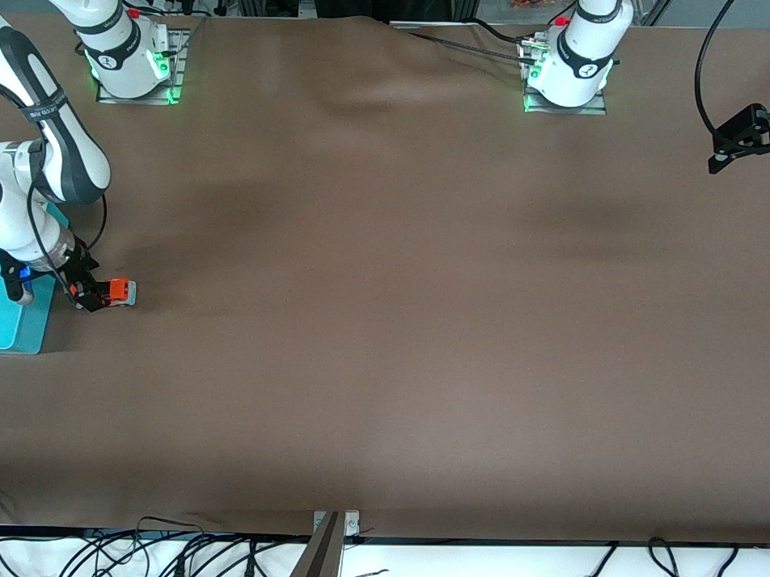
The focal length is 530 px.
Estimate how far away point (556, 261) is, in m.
1.123
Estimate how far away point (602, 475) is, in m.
0.987
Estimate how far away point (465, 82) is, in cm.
125.3
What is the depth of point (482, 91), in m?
1.258
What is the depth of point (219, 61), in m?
1.291
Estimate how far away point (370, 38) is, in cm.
127.6
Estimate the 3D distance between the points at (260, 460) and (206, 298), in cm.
34.4
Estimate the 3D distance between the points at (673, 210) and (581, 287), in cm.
29.0
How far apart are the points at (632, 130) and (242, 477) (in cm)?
114.8
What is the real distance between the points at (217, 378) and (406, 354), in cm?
37.7
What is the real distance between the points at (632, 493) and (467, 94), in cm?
91.6
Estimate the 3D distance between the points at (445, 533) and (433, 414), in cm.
21.2
